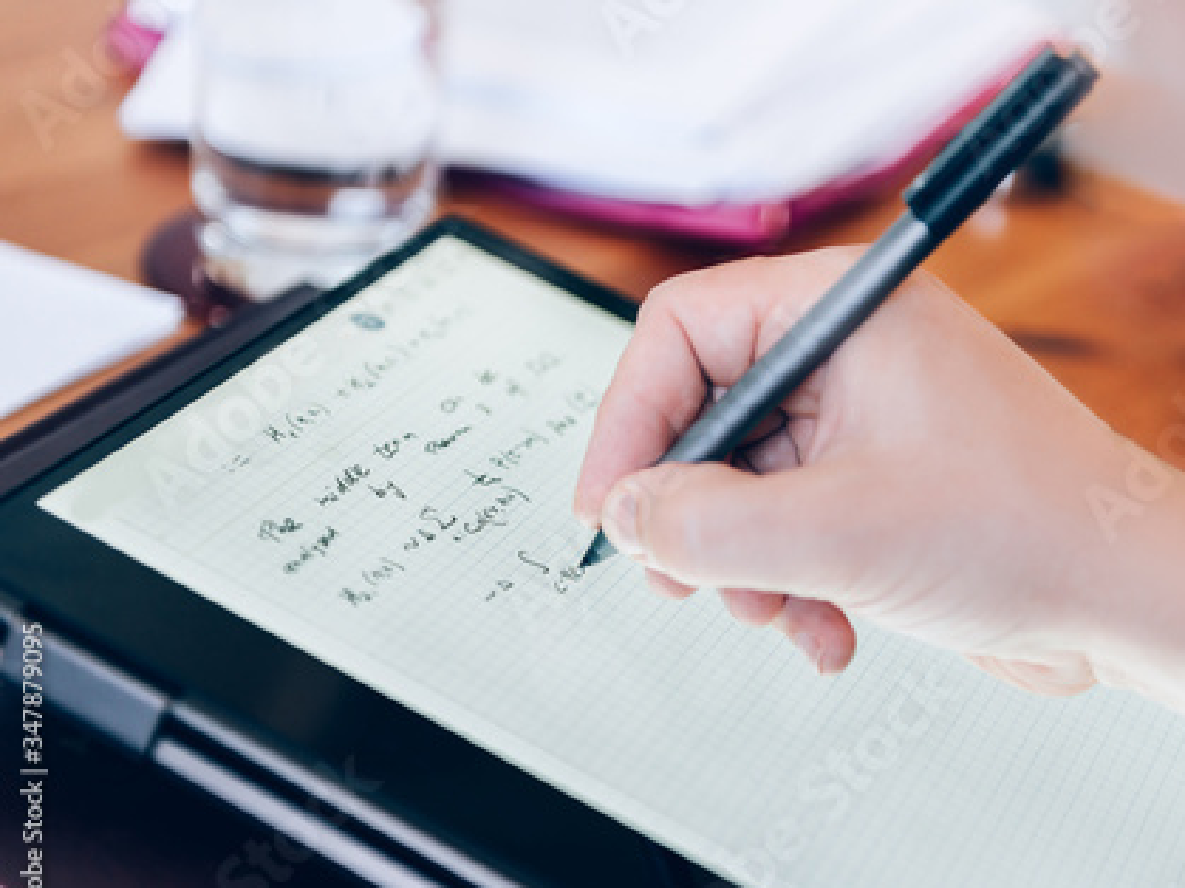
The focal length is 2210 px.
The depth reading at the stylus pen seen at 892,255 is 389 millimeters.
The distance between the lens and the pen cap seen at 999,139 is 376 millimeters.
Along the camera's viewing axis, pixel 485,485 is 431 millimeters out.
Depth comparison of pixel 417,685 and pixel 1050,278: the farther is pixel 1050,278.
